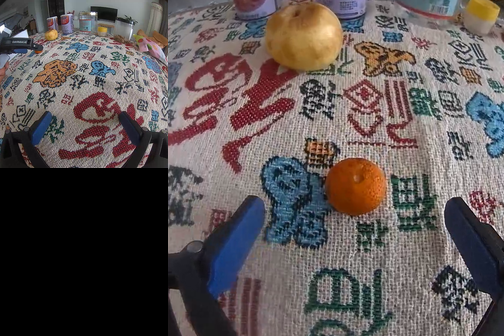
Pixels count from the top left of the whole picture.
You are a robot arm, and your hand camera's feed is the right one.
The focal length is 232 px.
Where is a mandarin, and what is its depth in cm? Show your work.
Position in the image: (356, 186)
Edges: (325, 187), (386, 187)
Span in pixels = 386 - 325 = 61 px
True span ≈ 3.2 cm
Distance from the camera = focal length * true span / span in pixels = 232 * 3.2 / 61 = 12.2 cm
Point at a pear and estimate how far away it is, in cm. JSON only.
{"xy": [304, 35], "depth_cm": 15.5}
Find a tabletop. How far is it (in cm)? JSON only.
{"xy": [431, 118], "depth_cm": 16.6}
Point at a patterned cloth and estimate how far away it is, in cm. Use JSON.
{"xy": [394, 118], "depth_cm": 16.4}
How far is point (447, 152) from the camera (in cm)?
14.9
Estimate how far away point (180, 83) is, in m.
0.178
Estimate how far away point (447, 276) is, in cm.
10.2
